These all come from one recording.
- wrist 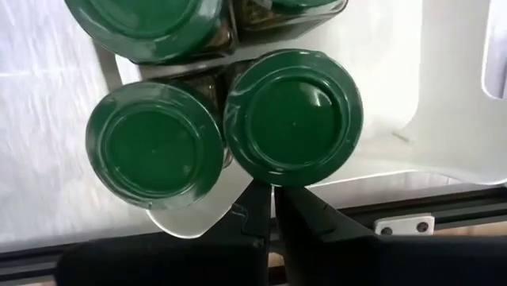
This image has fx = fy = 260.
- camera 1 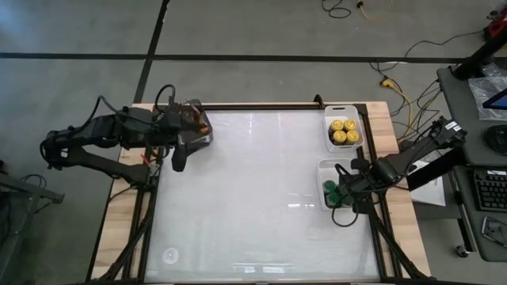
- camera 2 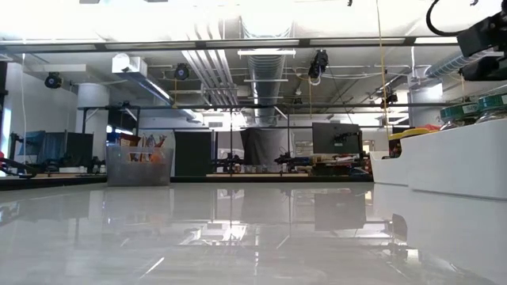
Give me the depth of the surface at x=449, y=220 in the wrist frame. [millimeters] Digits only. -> 217
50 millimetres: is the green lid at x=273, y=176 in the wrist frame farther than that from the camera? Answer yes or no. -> Yes
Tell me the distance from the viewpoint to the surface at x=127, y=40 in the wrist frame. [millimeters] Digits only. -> 68
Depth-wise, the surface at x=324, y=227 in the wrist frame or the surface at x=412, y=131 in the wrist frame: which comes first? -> surface at x=324, y=227 in the wrist frame
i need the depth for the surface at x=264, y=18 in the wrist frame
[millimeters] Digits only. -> 83
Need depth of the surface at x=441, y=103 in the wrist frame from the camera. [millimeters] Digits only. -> 191
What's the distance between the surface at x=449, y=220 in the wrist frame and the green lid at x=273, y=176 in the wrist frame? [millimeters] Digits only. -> 215
